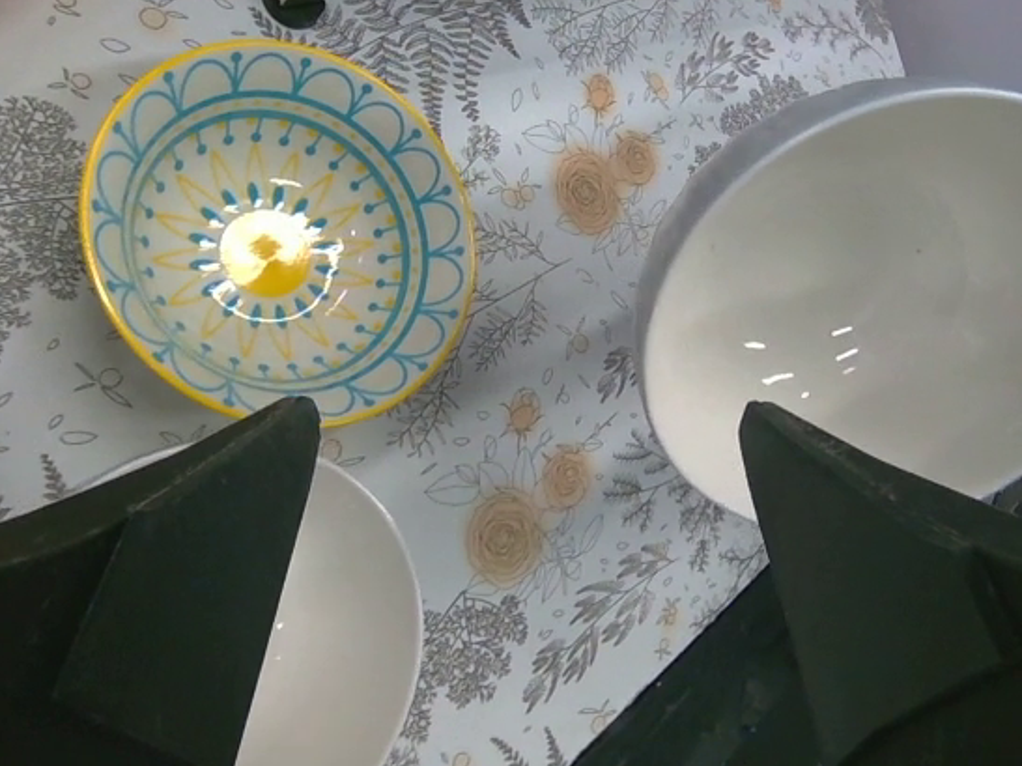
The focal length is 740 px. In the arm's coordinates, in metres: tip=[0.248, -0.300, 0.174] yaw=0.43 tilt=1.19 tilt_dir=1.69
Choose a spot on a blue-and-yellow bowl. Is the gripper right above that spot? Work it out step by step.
Blue-and-yellow bowl: at (277, 212)
Going straight down, the gripper lands at: (337, 438)
Error right in the picture ≈ -0.011 m
Error up in the picture ≈ 0.083 m
Picture right, in the arm's axes = (cos(yaw), sin(yaw)) = (cos(0.43), sin(0.43)) = (0.909, 0.417)
Picture up, in the arm's axes = (-sin(yaw), cos(yaw)) = (-0.417, 0.909)
Move = error right × picture right + error up × picture up = -0.011 × (0.909, 0.417) + 0.083 × (-0.417, 0.909) = (-0.045, 0.071) m
New position = tip + move = (0.248, -0.300) + (-0.045, 0.071) = (0.203, -0.229) m
Length of the move = √((-0.045)² + 0.071²) = 0.084 m
Lined up (within 0.02 m)? 0.084 ≥ 0.02, so no
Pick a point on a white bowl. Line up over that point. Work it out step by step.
White bowl: at (905, 262)
Going straight down, the gripper lands at: (337, 438)
Error right in the picture ≈ 0.121 m
Error up in the picture ≈ 0.051 m
Picture right, in the arm's axes = (cos(yaw), sin(yaw)) = (cos(0.43), sin(0.43)) = (0.909, 0.417)
Picture up, in the arm's axes = (-sin(yaw), cos(yaw)) = (-0.417, 0.909)
Move = error right × picture right + error up × picture up = 0.121 × (0.909, 0.417) + 0.051 × (-0.417, 0.909) = (0.089, 0.097) m
New position = tip + move = (0.248, -0.300) + (0.089, 0.097) = (0.337, -0.203) m
Length of the move = √(0.089² + 0.097²) = 0.132 m
Lined up before moving (within 0.02 m)? 0.132 ≥ 0.02, so no
